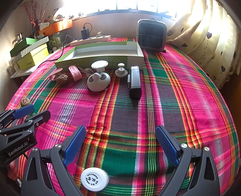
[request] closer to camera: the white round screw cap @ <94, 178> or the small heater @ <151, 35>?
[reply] the white round screw cap
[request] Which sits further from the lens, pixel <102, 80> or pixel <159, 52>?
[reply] pixel <159, 52>
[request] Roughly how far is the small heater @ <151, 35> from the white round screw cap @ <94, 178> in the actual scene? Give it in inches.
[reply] 15.6in
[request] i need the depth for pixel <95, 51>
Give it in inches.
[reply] 12.1in
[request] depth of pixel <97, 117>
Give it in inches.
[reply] 5.1in
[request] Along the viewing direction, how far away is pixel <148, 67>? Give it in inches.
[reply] 8.6in
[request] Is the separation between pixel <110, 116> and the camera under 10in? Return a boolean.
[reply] true
